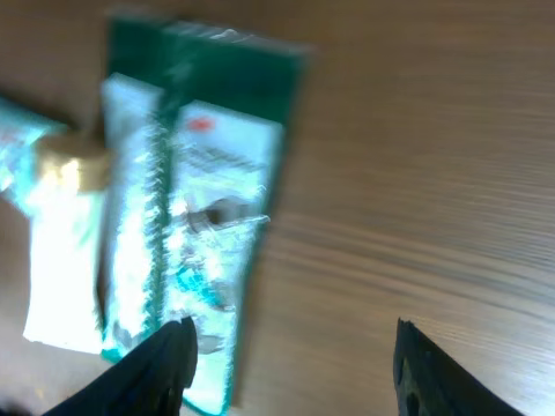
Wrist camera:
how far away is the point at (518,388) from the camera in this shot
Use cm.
21.4 cm

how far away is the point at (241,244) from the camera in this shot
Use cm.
24.8 cm

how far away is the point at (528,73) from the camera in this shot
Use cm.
16.9 cm

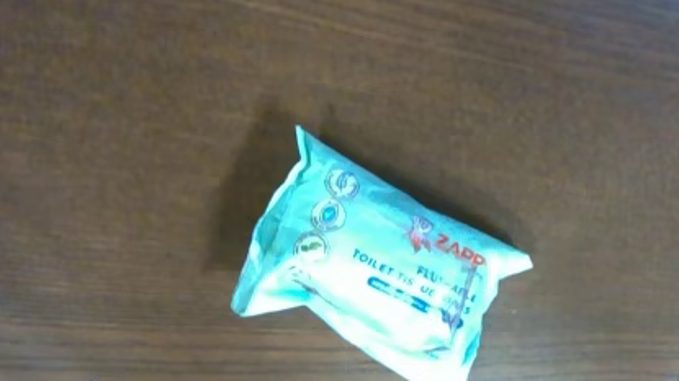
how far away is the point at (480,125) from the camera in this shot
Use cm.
25.6 cm

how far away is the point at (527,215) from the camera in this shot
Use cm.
26.1 cm

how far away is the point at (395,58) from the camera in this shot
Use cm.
24.9 cm

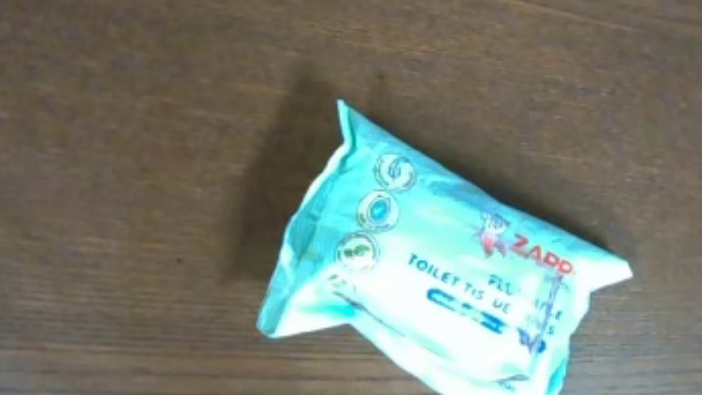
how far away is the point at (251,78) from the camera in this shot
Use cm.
24.1 cm

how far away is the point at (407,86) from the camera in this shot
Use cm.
24.5 cm

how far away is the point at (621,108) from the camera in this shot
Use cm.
25.2 cm

